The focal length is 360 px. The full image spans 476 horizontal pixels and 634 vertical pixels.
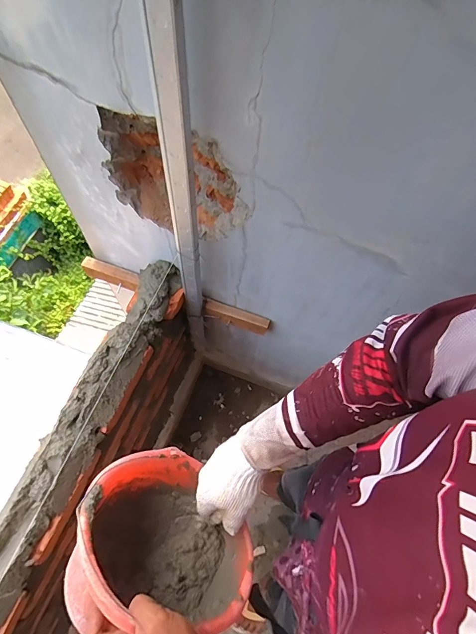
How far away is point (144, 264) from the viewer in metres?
0.90

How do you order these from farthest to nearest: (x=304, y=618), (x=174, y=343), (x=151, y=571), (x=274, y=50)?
(x=174, y=343) > (x=151, y=571) > (x=304, y=618) > (x=274, y=50)

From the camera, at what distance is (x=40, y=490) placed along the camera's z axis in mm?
611

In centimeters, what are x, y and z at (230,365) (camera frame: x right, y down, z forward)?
(-2.8, 18.6, 138.5)

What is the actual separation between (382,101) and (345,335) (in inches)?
21.43

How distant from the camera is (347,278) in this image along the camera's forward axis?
666mm

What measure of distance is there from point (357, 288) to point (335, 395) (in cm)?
33.2

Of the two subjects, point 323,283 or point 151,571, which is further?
point 323,283

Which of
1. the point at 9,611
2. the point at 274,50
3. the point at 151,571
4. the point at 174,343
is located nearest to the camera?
the point at 274,50

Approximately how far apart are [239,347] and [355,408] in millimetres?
798

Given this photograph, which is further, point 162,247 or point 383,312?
point 162,247

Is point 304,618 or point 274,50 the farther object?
point 304,618

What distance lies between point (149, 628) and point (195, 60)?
59.0 centimetres

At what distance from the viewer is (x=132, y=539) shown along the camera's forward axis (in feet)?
1.78

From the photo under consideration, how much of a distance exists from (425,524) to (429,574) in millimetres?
28

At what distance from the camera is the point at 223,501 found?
0.45 meters

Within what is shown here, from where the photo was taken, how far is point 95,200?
0.73m

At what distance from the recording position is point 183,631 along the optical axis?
1.112 feet

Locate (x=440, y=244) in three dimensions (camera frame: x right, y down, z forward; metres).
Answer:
(0.295, -0.105, 0.519)

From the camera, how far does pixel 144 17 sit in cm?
33.7

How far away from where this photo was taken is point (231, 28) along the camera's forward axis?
36.4 centimetres

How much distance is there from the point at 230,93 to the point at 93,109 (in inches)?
8.85

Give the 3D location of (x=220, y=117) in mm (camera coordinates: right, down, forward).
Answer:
(-23, -258, 461)
